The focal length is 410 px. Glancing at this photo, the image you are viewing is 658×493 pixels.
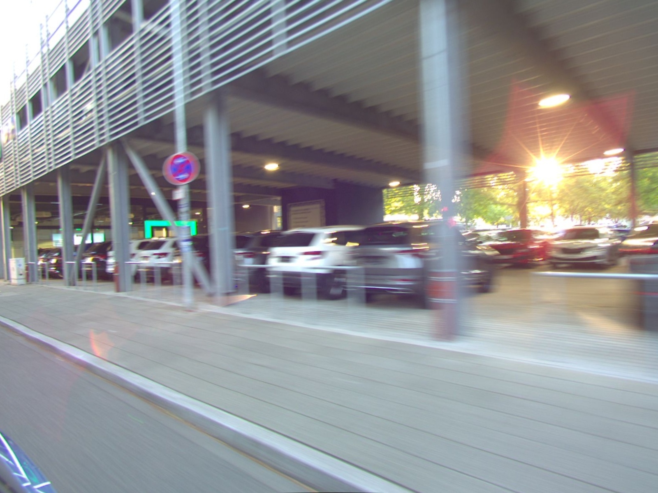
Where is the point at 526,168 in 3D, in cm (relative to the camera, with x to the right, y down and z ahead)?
(1155, -446, 2382)

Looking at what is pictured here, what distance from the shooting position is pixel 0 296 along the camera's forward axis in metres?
13.9

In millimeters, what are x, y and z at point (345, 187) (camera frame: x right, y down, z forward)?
(1129, -3879, 27789)

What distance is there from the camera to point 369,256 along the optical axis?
7390mm

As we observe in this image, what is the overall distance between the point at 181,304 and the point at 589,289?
29.7ft

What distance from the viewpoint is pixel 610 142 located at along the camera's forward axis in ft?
53.2

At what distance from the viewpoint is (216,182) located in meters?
8.42

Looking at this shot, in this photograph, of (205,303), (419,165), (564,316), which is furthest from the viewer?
(419,165)

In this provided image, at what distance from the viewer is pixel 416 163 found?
2216cm

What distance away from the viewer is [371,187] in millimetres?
29636

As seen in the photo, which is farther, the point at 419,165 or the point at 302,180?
the point at 302,180

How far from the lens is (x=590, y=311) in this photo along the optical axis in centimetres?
651

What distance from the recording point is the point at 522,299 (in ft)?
26.5

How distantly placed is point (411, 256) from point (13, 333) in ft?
24.7

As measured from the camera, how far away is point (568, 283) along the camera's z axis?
1025 centimetres

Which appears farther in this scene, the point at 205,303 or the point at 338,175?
the point at 338,175

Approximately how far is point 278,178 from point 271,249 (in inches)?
580

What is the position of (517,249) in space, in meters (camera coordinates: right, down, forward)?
(7.03, 0.12, 15.18)

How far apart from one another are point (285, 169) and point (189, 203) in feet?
46.3

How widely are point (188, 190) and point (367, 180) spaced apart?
11.4 meters

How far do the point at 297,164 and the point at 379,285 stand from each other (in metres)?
14.8

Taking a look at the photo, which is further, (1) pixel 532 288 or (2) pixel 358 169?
(2) pixel 358 169

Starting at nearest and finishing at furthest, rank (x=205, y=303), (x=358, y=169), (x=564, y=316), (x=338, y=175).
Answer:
(x=564, y=316) < (x=205, y=303) < (x=358, y=169) < (x=338, y=175)
